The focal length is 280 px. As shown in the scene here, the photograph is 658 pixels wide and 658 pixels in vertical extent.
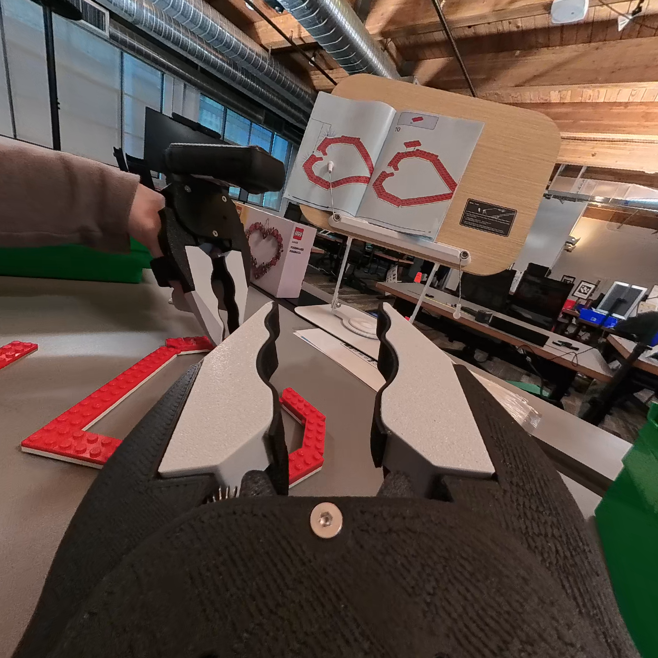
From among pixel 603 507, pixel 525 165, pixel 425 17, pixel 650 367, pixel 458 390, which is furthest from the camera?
pixel 425 17

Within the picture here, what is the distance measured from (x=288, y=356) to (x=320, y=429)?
128 millimetres

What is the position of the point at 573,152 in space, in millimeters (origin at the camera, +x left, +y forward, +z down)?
(-4367, 4937, -3153)

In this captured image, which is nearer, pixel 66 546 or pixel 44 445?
pixel 66 546

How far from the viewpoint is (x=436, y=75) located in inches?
158.32

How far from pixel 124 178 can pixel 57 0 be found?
10.904 feet

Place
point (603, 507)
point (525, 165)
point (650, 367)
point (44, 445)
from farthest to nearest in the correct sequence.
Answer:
point (650, 367) → point (525, 165) → point (603, 507) → point (44, 445)

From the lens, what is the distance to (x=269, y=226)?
0.52 meters

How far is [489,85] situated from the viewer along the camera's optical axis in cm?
364.9

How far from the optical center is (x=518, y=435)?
2.73 inches

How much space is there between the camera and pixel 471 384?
8.4 cm

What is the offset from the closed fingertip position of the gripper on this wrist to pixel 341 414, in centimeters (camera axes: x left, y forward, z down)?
(-1.2, 10.6, 9.3)

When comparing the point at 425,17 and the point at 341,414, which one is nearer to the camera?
the point at 341,414

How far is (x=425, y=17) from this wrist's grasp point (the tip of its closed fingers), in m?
4.41

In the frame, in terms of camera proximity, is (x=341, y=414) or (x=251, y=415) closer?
(x=251, y=415)

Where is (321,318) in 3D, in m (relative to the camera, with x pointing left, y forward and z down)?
(0.013, 0.476, -0.017)

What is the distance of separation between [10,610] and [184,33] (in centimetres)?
620.5

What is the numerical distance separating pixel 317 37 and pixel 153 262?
12.703 feet

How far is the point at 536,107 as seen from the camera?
13.966 feet

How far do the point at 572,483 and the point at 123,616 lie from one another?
13.92 inches

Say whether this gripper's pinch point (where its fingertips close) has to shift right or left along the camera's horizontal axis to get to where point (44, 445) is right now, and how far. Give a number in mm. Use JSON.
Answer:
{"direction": "left", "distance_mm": 155}

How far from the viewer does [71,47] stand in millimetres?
4360

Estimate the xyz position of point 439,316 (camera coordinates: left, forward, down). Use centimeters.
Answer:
(-68.1, 170.1, -7.5)

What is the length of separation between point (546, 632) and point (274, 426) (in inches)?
2.30

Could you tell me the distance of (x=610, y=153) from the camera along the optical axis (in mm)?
4644

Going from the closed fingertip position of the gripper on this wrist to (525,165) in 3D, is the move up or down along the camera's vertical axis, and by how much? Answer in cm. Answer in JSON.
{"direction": "up", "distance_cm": 21.4}

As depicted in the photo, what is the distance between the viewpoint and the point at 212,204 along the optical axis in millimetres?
272
